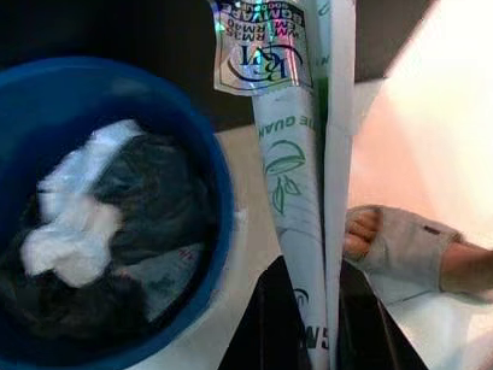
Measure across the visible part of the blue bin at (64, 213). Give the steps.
Actual span ≈ 30.1 cm
Opposite edges: (3, 71), (129, 365)
Span in the image = sqrt((129 - 3)^2 + (365 - 71)^2) = 320 px
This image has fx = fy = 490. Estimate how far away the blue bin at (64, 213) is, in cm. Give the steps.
Depth = focal length * actual span / span in the image = 490 * 30.1 / 320 = 46.1 cm
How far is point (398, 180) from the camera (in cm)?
74.1
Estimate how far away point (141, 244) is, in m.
0.520
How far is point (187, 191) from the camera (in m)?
0.529
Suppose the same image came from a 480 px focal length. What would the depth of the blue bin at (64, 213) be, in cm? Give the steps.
Depth = focal length * actual span / span in the image = 480 * 30.1 / 320 = 45.1 cm
